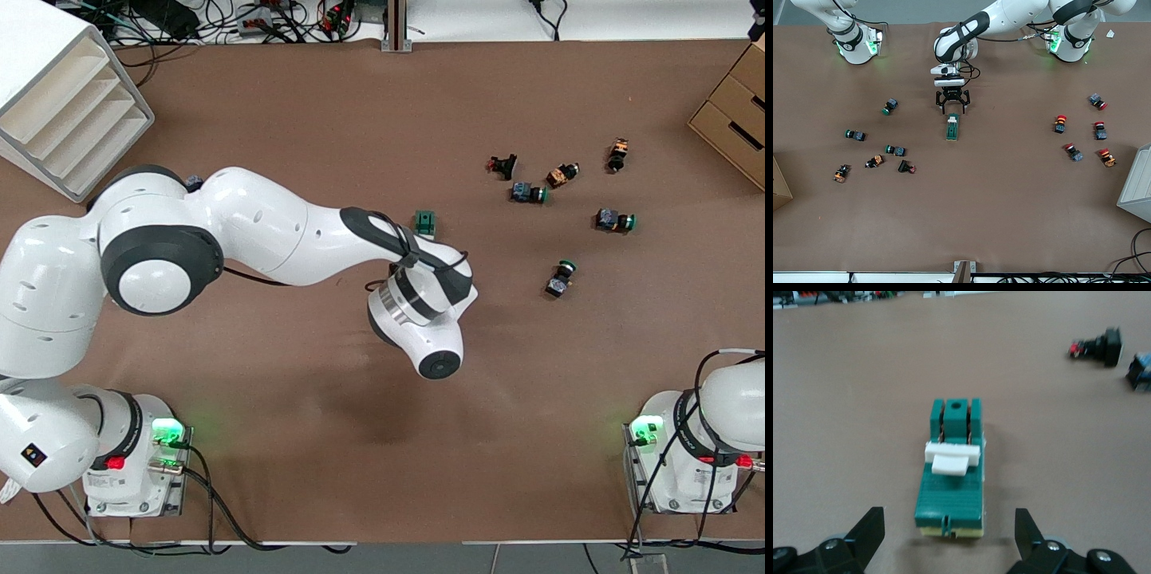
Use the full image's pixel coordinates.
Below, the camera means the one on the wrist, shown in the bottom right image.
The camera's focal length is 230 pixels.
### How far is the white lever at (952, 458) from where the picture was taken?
Roughly 15.6 centimeters.

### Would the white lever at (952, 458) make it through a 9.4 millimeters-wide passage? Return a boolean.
False

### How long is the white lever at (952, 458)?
Roughly 3.7 centimeters.

